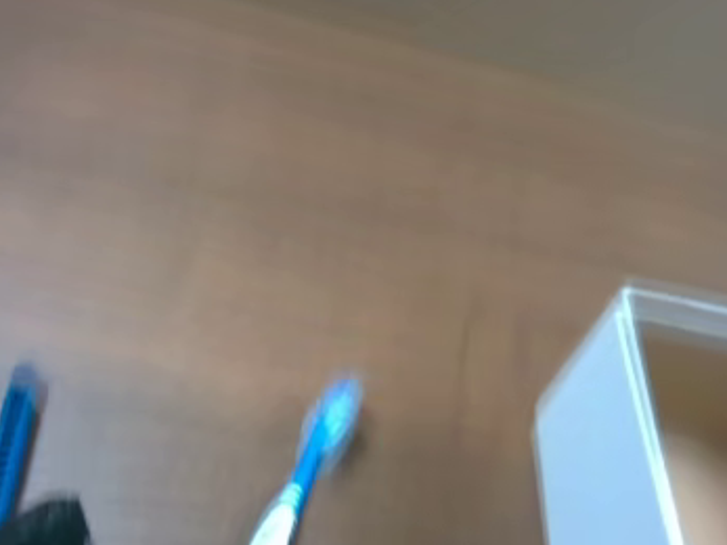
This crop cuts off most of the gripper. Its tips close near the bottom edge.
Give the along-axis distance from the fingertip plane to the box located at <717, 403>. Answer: 22.4 centimeters
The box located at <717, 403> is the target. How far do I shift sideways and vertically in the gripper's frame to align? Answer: 15.7 centimeters to the right / 13.9 centimeters down
